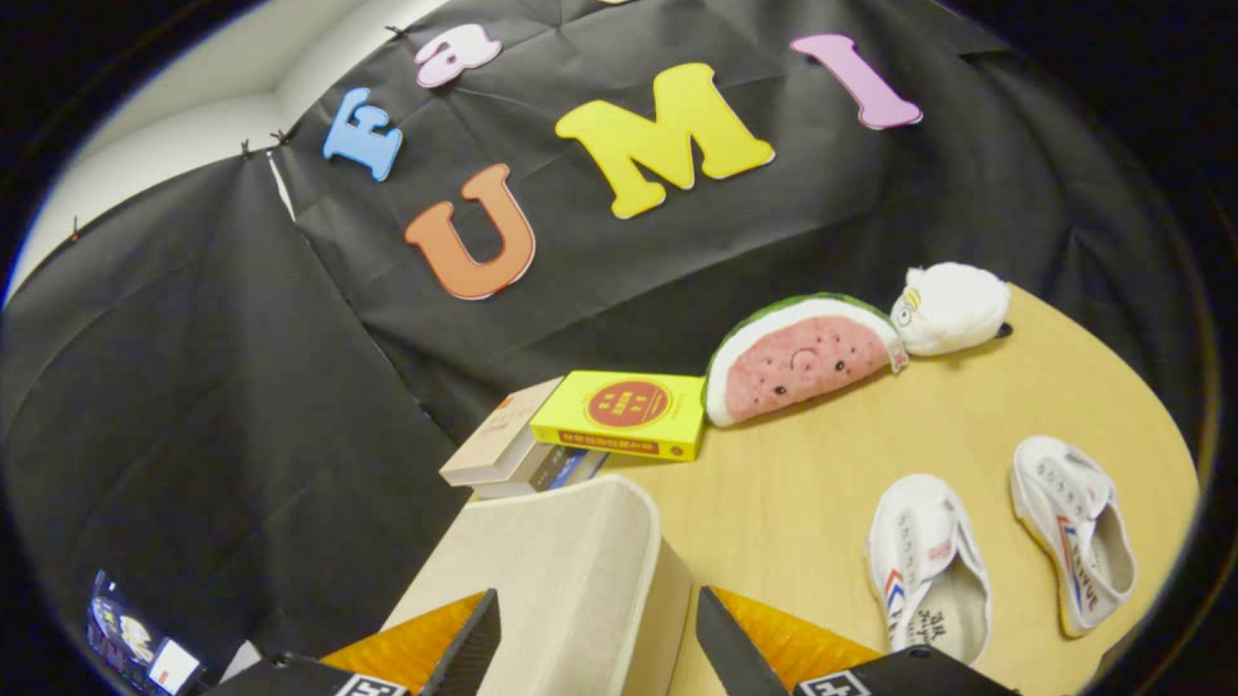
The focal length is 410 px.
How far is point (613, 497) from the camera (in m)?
0.306
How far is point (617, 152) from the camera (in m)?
0.661
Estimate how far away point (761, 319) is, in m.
0.530
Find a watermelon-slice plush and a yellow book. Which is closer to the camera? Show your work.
Watermelon-slice plush: pixel (800, 359), depth ≈ 50.7 cm
Yellow book: pixel (624, 414), depth ≈ 63.6 cm
Comparison: 50.7 < 63.6
Closer: watermelon-slice plush
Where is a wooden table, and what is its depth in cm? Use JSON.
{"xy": [788, 506], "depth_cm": 41.4}
